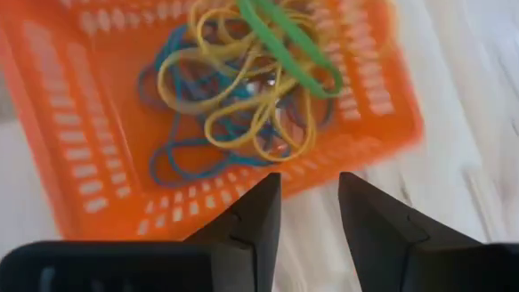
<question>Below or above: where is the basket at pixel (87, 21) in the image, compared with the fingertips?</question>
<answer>above</answer>
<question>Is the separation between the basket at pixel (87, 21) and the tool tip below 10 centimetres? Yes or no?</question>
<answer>no</answer>
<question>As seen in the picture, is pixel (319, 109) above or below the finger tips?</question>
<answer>above</answer>
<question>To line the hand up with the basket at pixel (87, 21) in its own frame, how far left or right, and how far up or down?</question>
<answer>11.5 centimetres left, 5.8 centimetres up</answer>
